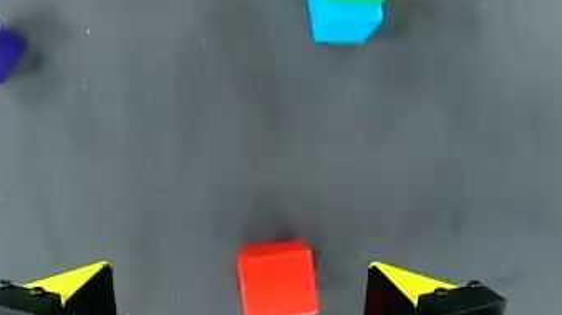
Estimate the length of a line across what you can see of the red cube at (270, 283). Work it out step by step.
Physical span ~ 2.9 cm
Edges: (241, 287), (314, 278)
Apparent span = sqrt((314 - 241)**2 + (287 - 278)**2) = 74 px
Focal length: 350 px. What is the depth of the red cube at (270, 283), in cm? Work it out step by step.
Depth = focal length * physical span / apparent span = 350 * 2.9 / 74 = 13.7 cm
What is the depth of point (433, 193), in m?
0.172
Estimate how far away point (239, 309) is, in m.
0.159
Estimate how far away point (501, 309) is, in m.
0.062
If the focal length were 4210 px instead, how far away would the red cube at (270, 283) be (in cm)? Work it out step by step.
Depth = focal length * physical span / apparent span = 4210 * 2.9 / 74 = 165.0 cm
